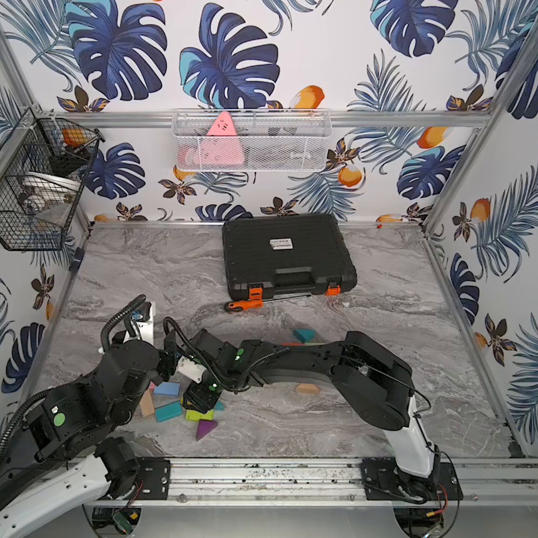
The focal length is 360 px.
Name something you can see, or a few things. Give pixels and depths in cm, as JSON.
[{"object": "black plastic tool case", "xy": [269, 255], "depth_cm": 108.5}, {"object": "black wire basket", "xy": [26, 199], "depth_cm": 84.9}, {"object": "black corner bracket", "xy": [80, 252], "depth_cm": 116.3}, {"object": "purple triangle block", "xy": [204, 427], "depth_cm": 81.6}, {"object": "aluminium base rail", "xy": [194, 481], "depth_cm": 77.1}]
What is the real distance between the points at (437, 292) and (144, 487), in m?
0.935
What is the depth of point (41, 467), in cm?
44.1
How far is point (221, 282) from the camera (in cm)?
109.0
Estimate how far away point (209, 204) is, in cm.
122.2
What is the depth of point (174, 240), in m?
1.203
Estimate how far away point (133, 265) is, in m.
1.137
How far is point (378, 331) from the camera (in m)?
0.997
